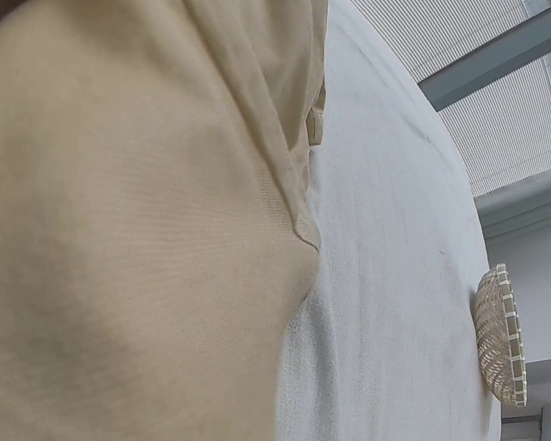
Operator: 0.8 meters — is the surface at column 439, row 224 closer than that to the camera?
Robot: yes
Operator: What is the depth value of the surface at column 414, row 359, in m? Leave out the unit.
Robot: 0.268
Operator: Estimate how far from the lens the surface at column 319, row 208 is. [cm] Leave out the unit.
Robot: 21.3
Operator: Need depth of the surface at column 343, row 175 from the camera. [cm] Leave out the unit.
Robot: 26.4
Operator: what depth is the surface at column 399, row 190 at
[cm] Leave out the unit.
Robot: 37.2
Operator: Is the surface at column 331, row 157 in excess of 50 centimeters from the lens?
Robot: no
